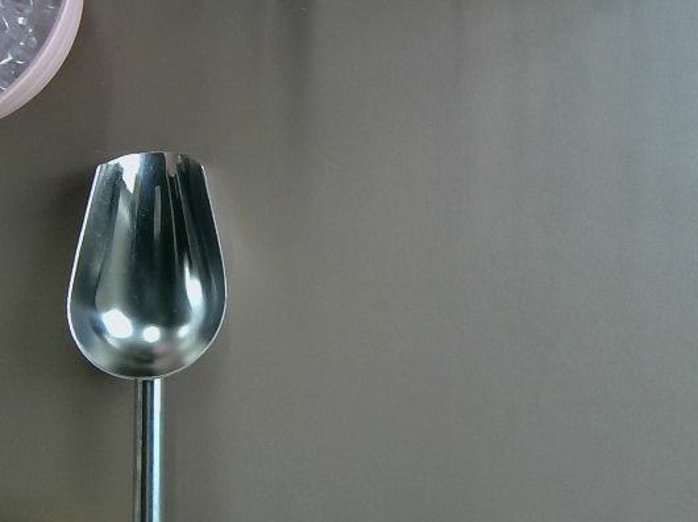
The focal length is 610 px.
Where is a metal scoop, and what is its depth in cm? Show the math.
Position in the image: (149, 284)
Edge pixels: (74, 337), (214, 337)
Span in pixels = 214 - 74 = 140 px
True span ≈ 8.4 cm
Depth = focal length * true span / span in pixels = 610 * 8.4 / 140 = 36.6 cm
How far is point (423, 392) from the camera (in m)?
0.419
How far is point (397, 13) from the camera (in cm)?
42.7
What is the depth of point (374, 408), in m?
0.417
